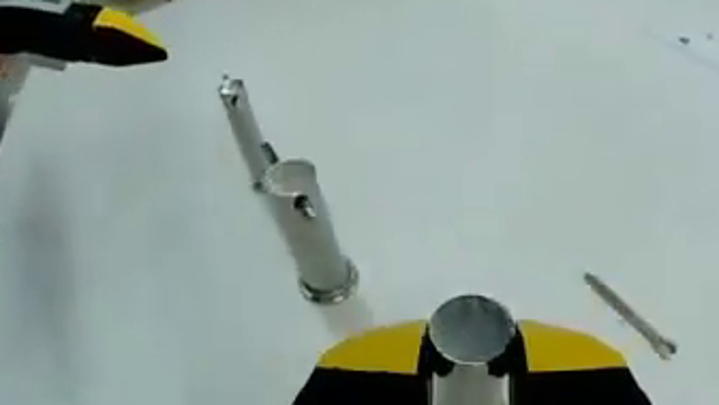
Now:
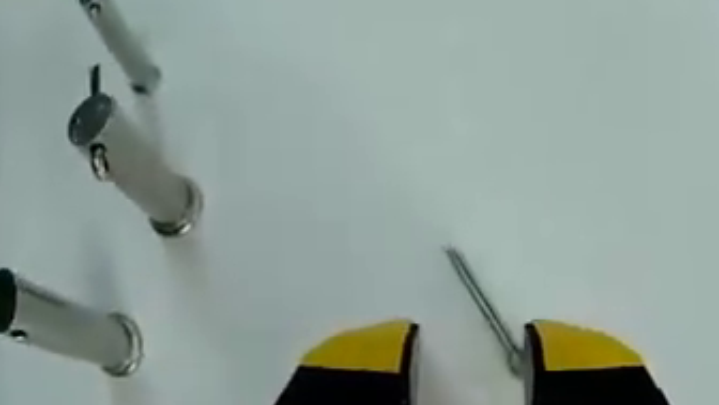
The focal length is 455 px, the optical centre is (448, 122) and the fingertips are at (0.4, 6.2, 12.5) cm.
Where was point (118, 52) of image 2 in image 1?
[245, 148]
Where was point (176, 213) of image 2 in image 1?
[338, 281]
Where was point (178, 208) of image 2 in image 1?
[341, 278]
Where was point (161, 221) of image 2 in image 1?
[318, 288]
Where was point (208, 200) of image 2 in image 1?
[360, 276]
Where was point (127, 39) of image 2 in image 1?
[254, 136]
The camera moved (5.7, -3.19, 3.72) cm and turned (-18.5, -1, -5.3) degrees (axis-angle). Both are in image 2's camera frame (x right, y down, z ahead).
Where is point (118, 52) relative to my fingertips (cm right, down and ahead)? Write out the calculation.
Match in image 1: (245, 148)
Lens distortion: too large to triangulate
Depth ≈ 16.7 cm
Right of the camera ≈ -15.2 cm
Down from the camera ≈ -3.2 cm
From the fingertips = (right, down, depth) − fingertips = (-15.2, -3.2, 16.7) − (0.4, 6.2, 12.5) = (-15.6, -9.4, 4.2) cm
Is that point where the fingertips would close? no
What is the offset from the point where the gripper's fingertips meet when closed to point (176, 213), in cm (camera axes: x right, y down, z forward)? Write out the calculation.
Match in image 1: (338, 281)
Lens distortion: too large to triangulate
Depth ≈ 14.6 cm
Right of the camera ≈ -10.2 cm
Down from the camera ≈ 3.4 cm
From the fingertips = (right, down, depth) − fingertips = (-10.2, 3.4, 14.6) − (0.4, 6.2, 12.5) = (-10.6, -2.8, 2.1) cm
Is that point where the fingertips would close? no
